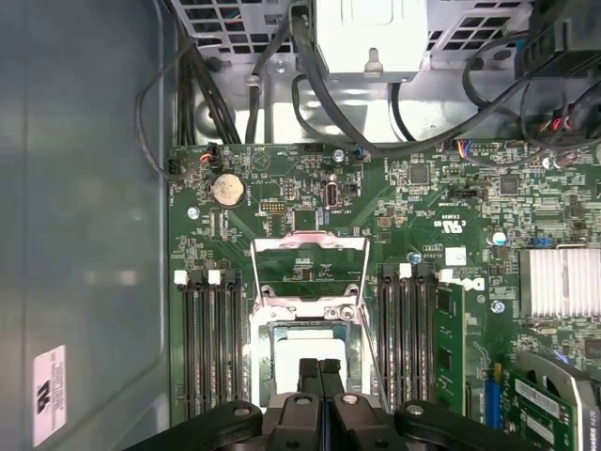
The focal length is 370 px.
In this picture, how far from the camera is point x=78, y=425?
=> 14.6 cm.
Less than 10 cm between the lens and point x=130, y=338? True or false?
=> False.
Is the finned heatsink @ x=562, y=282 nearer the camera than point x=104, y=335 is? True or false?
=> False.
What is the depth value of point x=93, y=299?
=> 15.7 cm.
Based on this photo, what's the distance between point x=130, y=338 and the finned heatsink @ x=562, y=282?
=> 25.4 cm.
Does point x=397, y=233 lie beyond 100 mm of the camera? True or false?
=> True.
